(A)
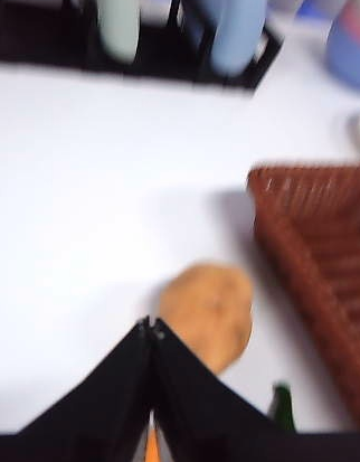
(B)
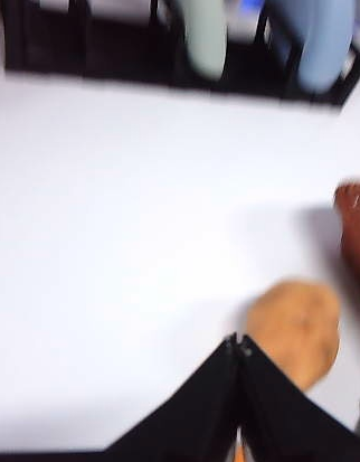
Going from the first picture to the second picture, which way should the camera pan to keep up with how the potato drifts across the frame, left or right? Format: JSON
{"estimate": "right"}
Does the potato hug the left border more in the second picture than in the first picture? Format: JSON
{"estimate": "no"}
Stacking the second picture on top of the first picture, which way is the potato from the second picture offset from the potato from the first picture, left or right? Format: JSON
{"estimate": "right"}
